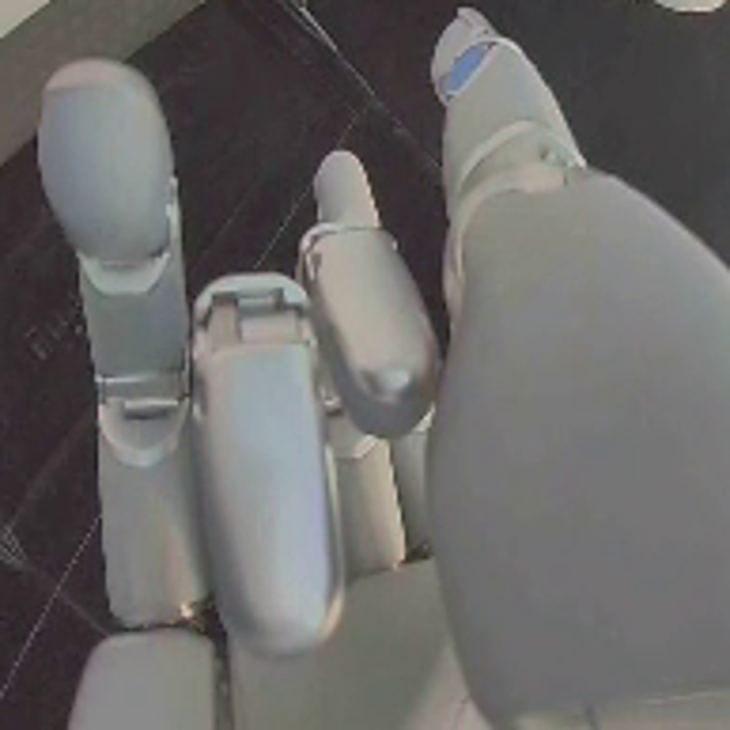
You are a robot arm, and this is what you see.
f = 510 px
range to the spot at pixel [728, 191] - 0.88 m
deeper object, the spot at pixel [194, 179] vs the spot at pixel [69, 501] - The spot at pixel [194, 179]
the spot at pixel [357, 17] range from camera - 0.88 m
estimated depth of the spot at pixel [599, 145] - 0.91 m
